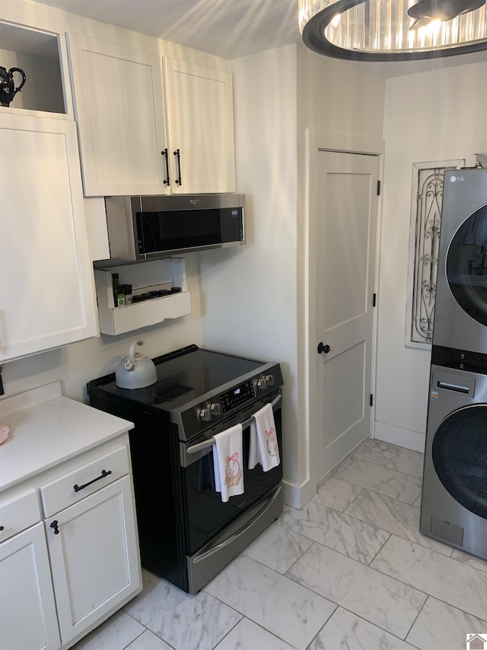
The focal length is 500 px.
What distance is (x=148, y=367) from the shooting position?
2.37 m

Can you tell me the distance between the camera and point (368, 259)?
315 cm

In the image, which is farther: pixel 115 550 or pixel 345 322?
pixel 345 322

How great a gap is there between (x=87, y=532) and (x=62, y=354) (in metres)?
0.80

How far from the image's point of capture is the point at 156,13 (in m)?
1.84

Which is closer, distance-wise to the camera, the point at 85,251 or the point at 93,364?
the point at 85,251

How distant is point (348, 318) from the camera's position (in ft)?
9.98

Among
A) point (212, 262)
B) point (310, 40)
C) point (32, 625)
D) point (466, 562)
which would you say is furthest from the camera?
point (212, 262)

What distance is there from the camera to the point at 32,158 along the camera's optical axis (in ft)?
5.74

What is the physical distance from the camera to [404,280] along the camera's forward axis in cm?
319

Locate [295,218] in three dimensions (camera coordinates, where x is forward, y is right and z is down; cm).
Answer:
(243, 25, -52)

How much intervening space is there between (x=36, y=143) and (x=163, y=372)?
1.25 meters

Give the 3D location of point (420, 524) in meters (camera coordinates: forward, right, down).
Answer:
(2.55, 0.90, 1.02)

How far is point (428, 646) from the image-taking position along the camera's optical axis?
192 cm

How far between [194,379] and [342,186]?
52.8 inches

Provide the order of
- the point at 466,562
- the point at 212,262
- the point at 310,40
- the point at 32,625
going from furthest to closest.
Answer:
the point at 212,262, the point at 466,562, the point at 32,625, the point at 310,40

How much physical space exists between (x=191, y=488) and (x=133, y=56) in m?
1.79

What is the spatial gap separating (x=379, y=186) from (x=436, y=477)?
5.79 ft

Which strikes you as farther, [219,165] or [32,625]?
[219,165]

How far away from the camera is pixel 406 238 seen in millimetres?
3129

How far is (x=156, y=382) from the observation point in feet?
7.90

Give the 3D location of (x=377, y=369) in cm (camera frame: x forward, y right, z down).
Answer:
(345, 92, 31)

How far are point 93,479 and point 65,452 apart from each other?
164 millimetres
